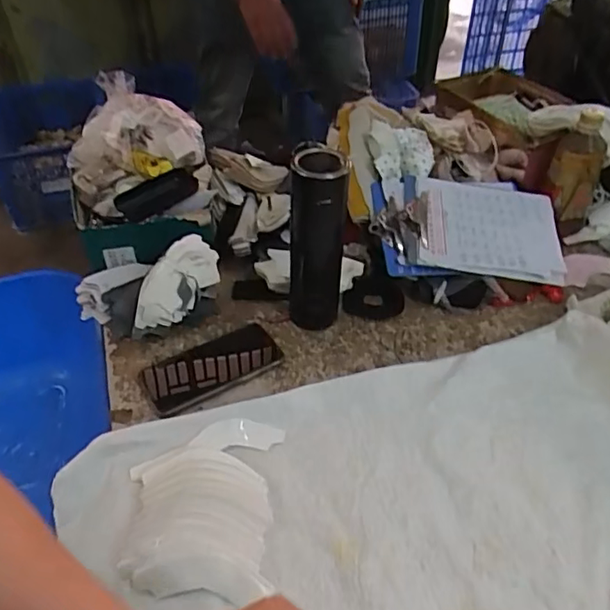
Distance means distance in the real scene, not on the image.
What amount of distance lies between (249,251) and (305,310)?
0.15 meters

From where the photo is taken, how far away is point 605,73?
3.245 ft

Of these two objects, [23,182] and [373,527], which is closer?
[373,527]

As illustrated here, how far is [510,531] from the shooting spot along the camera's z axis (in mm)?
525

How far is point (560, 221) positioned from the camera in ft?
2.80

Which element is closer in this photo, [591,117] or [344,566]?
[344,566]

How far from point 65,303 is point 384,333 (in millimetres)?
530

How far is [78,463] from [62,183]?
160.3 centimetres

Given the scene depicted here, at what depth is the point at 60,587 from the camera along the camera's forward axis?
27.3 centimetres

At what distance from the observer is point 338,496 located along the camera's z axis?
0.55m

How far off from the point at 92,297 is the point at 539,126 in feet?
2.35

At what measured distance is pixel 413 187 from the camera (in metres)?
0.81

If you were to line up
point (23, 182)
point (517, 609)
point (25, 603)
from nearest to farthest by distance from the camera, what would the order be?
point (25, 603) < point (517, 609) < point (23, 182)

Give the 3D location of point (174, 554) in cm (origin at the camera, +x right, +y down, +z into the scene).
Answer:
(-11.2, 21.6, 47.9)

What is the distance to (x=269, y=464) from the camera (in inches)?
22.42

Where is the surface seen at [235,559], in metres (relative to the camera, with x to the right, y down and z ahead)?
(-0.060, 0.221, 0.483)

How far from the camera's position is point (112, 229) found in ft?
2.37

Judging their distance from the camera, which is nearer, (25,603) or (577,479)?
(25,603)

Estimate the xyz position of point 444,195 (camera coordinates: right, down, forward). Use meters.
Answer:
(0.204, -0.161, 0.815)

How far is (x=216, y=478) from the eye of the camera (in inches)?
20.92

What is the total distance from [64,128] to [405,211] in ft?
6.29

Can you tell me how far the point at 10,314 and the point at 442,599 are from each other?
0.79m

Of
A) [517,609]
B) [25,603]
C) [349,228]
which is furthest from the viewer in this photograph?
[349,228]
